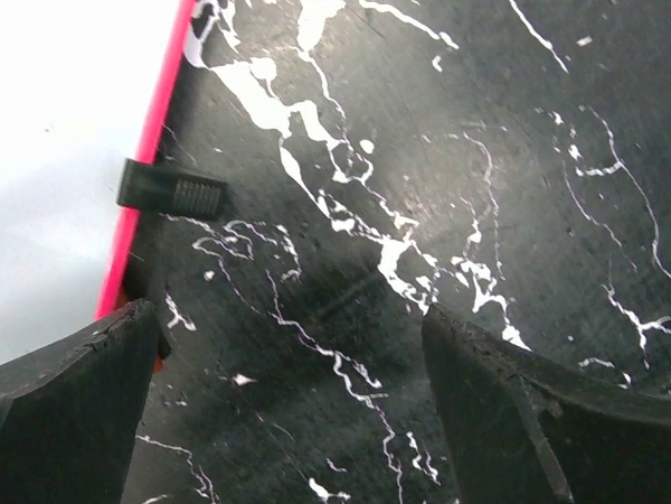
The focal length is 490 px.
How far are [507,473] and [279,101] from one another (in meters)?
0.13

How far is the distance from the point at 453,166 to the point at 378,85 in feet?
0.12

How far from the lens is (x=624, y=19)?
16.8 centimetres

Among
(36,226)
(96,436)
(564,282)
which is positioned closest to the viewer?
(96,436)

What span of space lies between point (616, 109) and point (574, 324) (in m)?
0.08

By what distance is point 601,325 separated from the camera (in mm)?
192

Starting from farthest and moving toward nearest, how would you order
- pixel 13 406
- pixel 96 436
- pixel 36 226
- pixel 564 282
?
pixel 564 282 > pixel 36 226 > pixel 96 436 > pixel 13 406

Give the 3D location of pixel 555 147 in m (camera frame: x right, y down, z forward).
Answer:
(0.076, -0.036, 0.175)

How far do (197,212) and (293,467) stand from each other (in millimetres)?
109

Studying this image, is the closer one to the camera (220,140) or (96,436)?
(96,436)

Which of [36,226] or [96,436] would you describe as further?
[36,226]

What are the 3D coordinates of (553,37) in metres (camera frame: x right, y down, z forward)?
(0.072, -0.071, 0.166)

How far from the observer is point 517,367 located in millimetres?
95

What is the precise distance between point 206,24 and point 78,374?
116mm

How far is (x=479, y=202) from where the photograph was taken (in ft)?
0.58

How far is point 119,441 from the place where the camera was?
0.377 ft

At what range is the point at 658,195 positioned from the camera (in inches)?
7.19

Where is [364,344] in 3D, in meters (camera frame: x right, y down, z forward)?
(0.010, 0.035, 0.184)

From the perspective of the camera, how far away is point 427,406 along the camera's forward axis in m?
0.19

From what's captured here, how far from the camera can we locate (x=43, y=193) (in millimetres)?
157

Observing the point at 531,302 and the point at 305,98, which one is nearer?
the point at 305,98

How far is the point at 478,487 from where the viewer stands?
0.11 m

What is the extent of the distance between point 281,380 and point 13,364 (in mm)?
107
